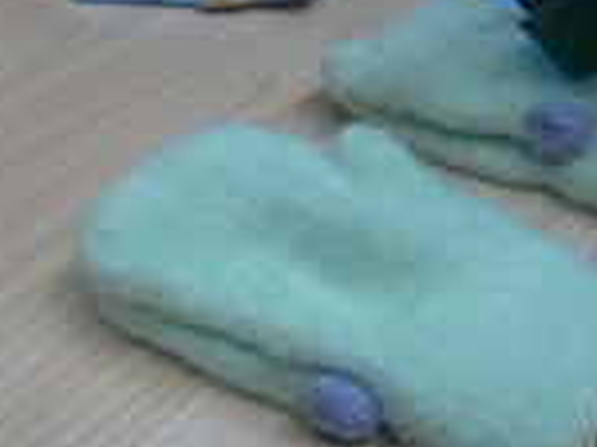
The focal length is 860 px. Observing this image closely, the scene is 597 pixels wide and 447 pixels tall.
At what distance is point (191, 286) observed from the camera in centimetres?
17.7

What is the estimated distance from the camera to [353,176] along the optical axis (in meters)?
0.213

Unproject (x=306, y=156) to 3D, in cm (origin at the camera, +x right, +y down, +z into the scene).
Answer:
(0.1, -1.6, 21.1)

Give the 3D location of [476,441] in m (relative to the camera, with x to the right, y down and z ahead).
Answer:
(0.030, 0.038, 0.158)

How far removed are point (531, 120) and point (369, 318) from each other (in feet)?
0.307

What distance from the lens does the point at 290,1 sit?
0.367m

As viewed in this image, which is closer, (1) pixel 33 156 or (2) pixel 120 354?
(2) pixel 120 354

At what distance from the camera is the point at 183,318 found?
0.178 meters

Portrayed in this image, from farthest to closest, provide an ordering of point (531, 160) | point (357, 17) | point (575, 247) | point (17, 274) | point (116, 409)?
1. point (357, 17)
2. point (531, 160)
3. point (575, 247)
4. point (17, 274)
5. point (116, 409)

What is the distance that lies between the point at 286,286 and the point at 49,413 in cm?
5.5

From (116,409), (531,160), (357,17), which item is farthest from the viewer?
(357,17)

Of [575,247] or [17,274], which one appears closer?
[17,274]

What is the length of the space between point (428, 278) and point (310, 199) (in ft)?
0.106

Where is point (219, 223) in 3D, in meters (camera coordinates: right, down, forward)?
(-0.018, 0.000, 0.189)

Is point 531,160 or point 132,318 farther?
point 531,160

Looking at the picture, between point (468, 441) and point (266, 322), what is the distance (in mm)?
43

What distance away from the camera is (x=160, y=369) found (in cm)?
18.3

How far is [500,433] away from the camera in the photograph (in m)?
0.158

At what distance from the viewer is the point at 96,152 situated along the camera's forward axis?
0.259m

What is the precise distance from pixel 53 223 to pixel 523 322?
120mm

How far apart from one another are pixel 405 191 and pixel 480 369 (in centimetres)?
5.5

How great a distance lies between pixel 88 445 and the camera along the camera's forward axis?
0.163m

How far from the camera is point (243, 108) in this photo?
285 mm
